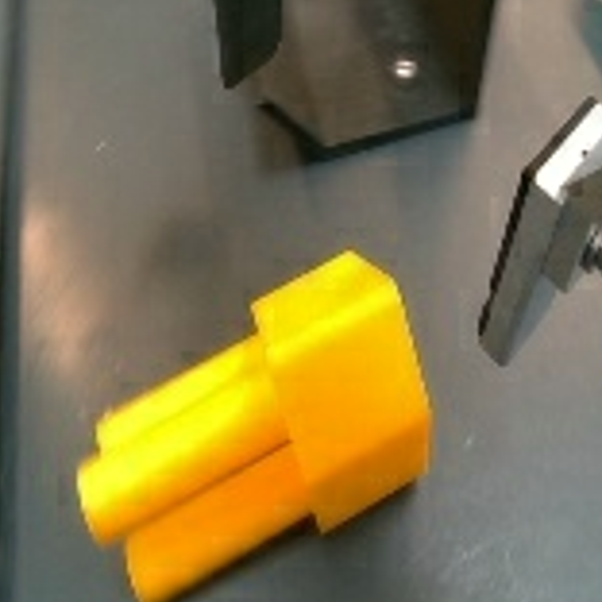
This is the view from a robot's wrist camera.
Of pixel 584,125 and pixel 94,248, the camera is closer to pixel 584,125.
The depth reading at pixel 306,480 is 174mm.
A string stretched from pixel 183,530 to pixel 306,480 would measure 46mm.
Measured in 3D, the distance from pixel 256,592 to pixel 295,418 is 62mm.
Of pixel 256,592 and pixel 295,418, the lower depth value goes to pixel 295,418.
